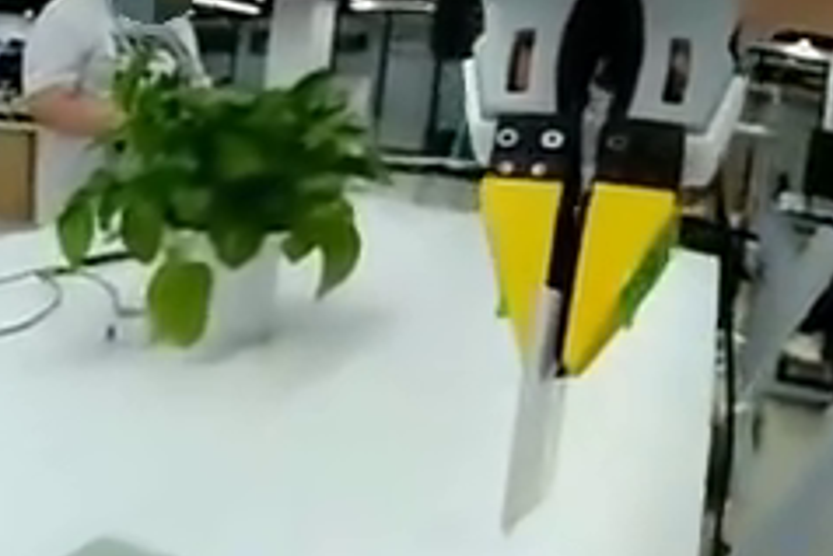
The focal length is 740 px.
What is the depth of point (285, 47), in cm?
526.9
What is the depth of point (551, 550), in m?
0.466
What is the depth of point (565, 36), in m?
0.202
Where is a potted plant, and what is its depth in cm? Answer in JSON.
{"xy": [222, 180], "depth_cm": 67.8}
